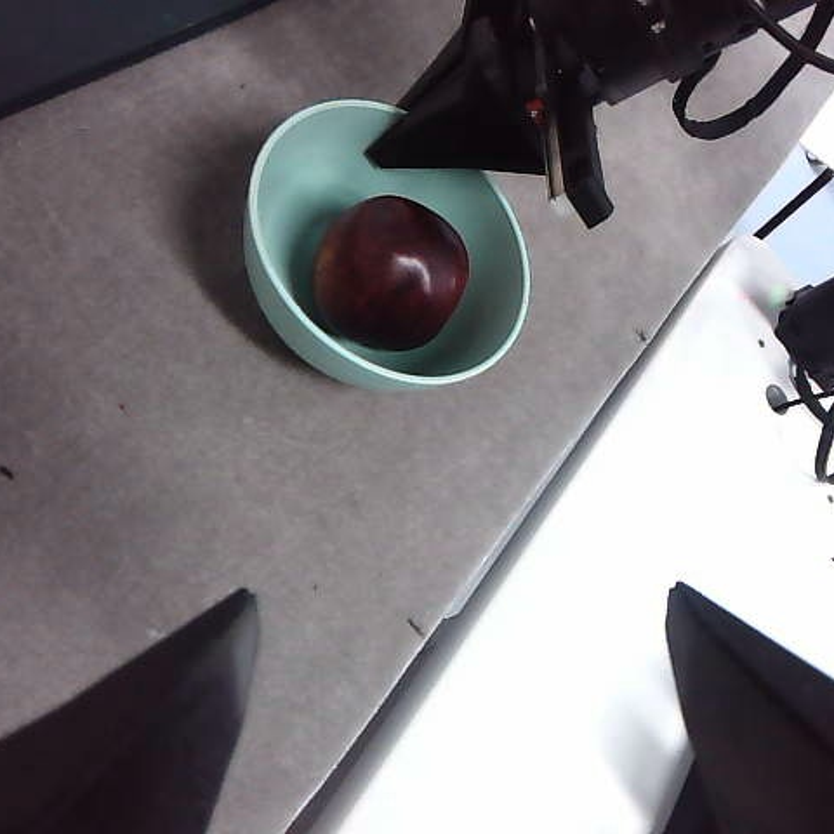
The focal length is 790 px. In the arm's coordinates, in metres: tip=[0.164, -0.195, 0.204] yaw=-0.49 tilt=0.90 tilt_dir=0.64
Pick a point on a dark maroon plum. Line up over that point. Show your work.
Dark maroon plum: pixel (391, 259)
Where the gripper would land: (215, 704)
Error right in the image ~ 0.033 m
Error up in the image ~ 0.155 m
Image right, in the arm's axes = (cos(yaw), sin(yaw)) = (cos(-0.49), sin(-0.49)) = (0.882, -0.471)
Image up, in the arm's axes = (-sin(yaw), cos(yaw)) = (0.471, 0.882)
Move = error right * image right + error up * image up = 0.033 * (0.882, -0.471) + 0.155 * (0.471, 0.882) = (0.102, 0.121) m
Target = tip + move = (0.164, -0.195) + (0.102, 0.121) = (0.266, -0.074) m
Distance to move = sqrt(0.102**2 + 0.121**2) = 0.158 m
Lined up before the move (within 0.02 m)? 0.158 >= 0.02, so no
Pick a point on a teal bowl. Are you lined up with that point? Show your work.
Teal bowl: pixel (310, 174)
Where the gripper would land: (215, 704)
Error right in the image ~ 0.006 m
Error up in the image ~ 0.206 m
Image right, in the arm's axes = (cos(yaw), sin(yaw)) = (cos(-0.49), sin(-0.49)) = (0.882, -0.471)
Image up, in the arm's axes = (-sin(yaw), cos(yaw)) = (0.471, 0.882)
Move = error right * image right + error up * image up = 0.006 * (0.882, -0.471) + 0.206 * (0.471, 0.882) = (0.102, 0.179) m
Target = tip + move = (0.164, -0.195) + (0.102, 0.179) = (0.266, -0.016) m
Distance to move = sqrt(0.102**2 + 0.179**2) = 0.206 m
Lined up (within 0.02 m)? 0.206 >= 0.02, so no
